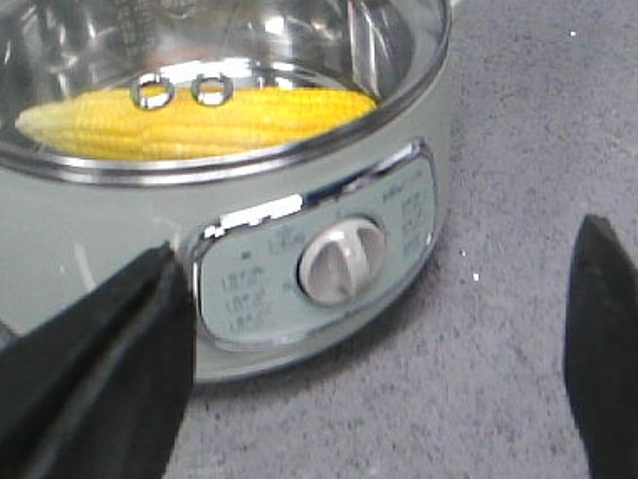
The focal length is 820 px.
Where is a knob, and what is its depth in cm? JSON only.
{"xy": [339, 264], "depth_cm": 32.3}
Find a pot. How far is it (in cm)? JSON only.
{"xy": [299, 237], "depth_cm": 31.0}
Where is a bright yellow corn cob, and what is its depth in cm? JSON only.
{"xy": [101, 121], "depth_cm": 39.8}
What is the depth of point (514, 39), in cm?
63.6
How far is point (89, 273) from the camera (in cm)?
31.2
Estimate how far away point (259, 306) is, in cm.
31.8
